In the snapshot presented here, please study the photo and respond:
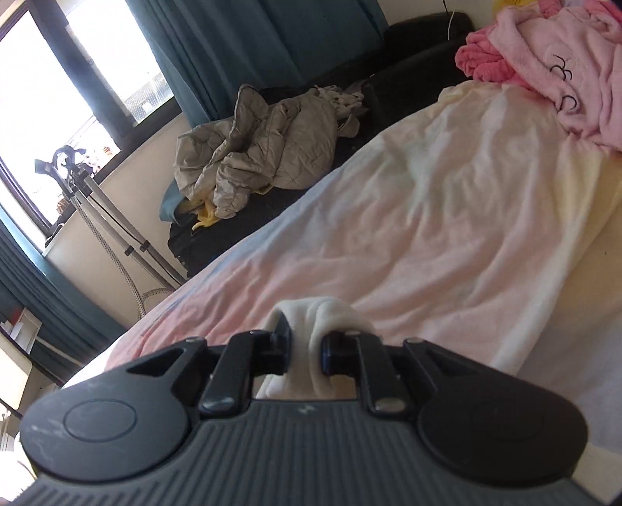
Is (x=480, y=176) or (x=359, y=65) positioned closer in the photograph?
(x=480, y=176)

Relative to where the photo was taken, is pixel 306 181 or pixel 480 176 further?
pixel 306 181

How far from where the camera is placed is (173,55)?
3.115 feet

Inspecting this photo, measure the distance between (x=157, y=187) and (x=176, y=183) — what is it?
204mm

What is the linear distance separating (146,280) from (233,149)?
3.138ft

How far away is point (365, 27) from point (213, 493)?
176.6cm

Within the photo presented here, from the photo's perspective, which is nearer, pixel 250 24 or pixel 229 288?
pixel 229 288

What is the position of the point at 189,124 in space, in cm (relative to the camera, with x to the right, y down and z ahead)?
(-55.4, -60.6, 122.7)

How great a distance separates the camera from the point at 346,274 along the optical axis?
0.285m

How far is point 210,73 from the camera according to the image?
1.078 meters

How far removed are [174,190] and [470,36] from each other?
118.1 centimetres

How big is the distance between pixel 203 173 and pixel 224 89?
501 millimetres

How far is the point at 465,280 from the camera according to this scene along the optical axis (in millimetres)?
216

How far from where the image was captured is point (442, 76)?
741mm

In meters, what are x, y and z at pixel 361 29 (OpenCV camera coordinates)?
(0.308, -1.201, 1.218)

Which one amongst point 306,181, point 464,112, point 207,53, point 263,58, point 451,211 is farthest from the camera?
point 263,58

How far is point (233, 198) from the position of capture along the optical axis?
884mm

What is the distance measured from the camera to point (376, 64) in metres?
1.305

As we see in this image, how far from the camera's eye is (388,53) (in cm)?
128.5

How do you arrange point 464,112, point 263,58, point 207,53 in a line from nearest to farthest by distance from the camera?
point 464,112
point 207,53
point 263,58

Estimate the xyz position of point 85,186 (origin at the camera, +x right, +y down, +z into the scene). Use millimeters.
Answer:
(-861, -255, 885)

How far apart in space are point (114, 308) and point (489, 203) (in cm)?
183.4

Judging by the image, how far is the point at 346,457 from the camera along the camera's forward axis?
4.2 centimetres
